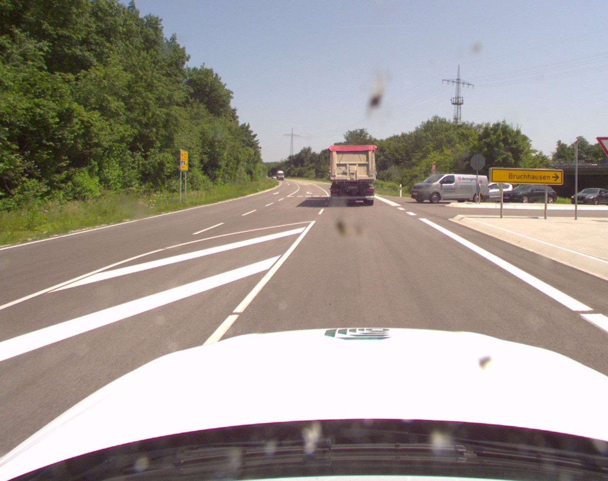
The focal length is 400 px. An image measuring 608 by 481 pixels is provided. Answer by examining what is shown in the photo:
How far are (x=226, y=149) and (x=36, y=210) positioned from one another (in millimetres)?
31098

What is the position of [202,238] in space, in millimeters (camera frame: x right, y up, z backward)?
(-2673, 118, -11325)

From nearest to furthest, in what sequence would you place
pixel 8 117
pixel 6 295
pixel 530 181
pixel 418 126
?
pixel 6 295 → pixel 530 181 → pixel 8 117 → pixel 418 126

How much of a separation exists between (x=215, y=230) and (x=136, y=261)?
4.63 metres

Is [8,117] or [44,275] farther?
[8,117]

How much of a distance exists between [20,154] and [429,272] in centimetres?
2197

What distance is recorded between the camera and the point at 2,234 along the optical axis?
14.0 meters

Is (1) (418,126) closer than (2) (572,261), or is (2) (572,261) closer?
(2) (572,261)

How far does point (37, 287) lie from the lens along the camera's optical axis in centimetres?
657

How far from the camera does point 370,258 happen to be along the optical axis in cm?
760

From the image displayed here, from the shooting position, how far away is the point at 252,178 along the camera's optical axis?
74.4 meters

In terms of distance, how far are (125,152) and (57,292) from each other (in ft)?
68.9

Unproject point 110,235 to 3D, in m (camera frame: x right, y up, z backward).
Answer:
(-5.58, 0.23, -12.60)

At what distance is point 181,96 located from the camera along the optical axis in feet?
93.4

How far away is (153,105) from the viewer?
2711cm

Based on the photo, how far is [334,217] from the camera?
52.1ft

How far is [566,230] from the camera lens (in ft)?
31.3

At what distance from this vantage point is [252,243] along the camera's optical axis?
10.0m

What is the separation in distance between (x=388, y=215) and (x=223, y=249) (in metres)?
8.93

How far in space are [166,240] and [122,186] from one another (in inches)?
622

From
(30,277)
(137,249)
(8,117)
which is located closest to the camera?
(30,277)

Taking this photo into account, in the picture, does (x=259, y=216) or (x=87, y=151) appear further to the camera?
(x=87, y=151)

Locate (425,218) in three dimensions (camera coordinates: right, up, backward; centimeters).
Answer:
(457, 80, -1435)
